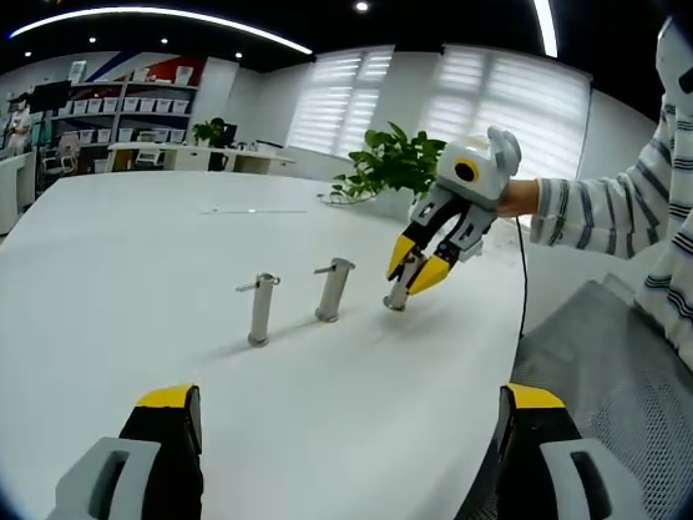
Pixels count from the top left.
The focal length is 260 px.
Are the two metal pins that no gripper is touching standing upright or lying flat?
They are standing upright.
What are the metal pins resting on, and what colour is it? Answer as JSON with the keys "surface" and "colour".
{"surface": "table", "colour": "white"}
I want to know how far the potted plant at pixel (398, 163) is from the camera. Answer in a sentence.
The potted plant at pixel (398, 163) appears at a camera distance of 89 centimeters.
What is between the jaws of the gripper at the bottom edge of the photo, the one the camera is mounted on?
Nothing, its jaws are apart and empty.
